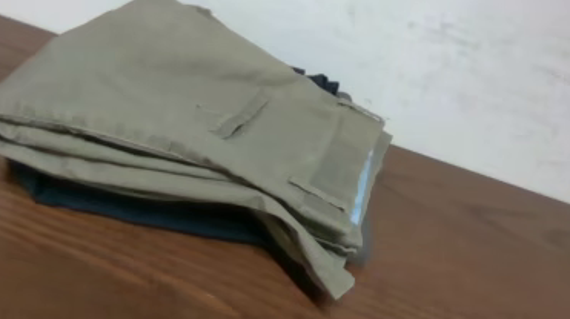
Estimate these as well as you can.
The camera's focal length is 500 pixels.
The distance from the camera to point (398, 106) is 0.589 m.
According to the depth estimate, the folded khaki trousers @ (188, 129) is 0.342 m from the camera.
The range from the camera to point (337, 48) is 0.568 m.
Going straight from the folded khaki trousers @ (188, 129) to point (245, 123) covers 0.056 m.
